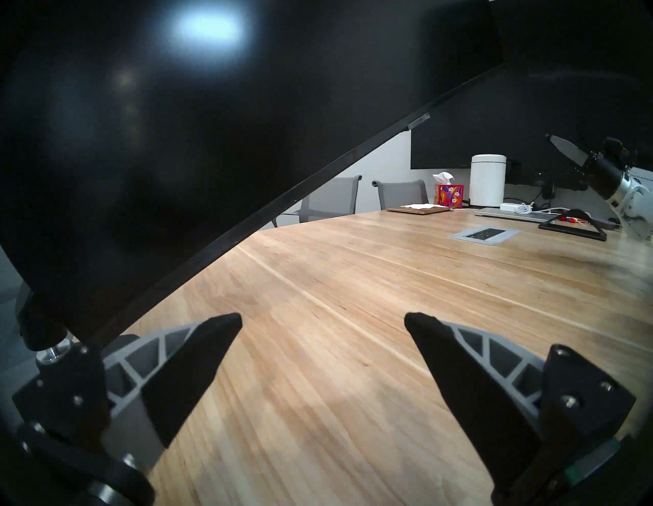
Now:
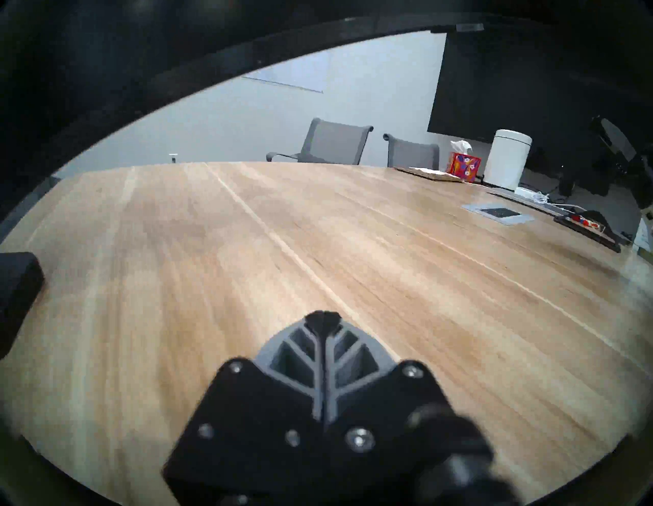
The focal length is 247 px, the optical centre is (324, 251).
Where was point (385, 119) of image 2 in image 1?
[371, 164]
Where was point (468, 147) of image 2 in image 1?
[450, 177]
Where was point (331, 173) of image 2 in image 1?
[334, 227]
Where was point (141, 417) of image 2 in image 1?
[262, 418]
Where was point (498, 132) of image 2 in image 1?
[474, 158]
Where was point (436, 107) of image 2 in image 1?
[414, 147]
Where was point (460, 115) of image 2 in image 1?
[437, 149]
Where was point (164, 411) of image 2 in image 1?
[275, 411]
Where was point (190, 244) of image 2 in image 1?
[248, 310]
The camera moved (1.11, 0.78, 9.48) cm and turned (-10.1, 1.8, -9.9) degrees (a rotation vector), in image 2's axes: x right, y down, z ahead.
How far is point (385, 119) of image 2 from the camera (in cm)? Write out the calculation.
Same point in image 1: (371, 164)
Lens distortion: small
Without the rotation = (371, 164) rotated by (10.1, -1.8, 9.9) degrees = (386, 122)
Disparity in y = 122 − 119 = 3 px, too small to triangulate
Depth by eye ≈ 188.7 cm
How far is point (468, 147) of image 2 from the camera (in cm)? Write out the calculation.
Same point in image 1: (450, 177)
Lens distortion: too large to triangulate
Depth by eye ≈ 112.6 cm
